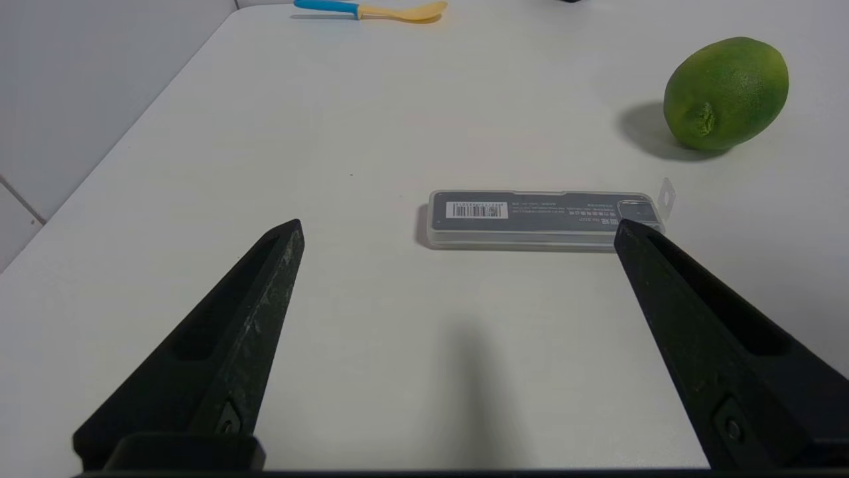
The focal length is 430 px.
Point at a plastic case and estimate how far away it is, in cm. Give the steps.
Position in the image: (479, 220)
Opposite edges: (427, 218), (661, 222)
Apparent span = sqrt((661 - 427)^2 + (222 - 218)^2) = 234 px
True span: about 12.3 cm
Distance from the camera = focal length * true span / apparent span = 430 * 12.3 / 234 = 22.6 cm
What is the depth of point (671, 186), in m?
0.265
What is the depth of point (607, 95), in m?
0.344
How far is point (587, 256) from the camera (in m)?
0.229
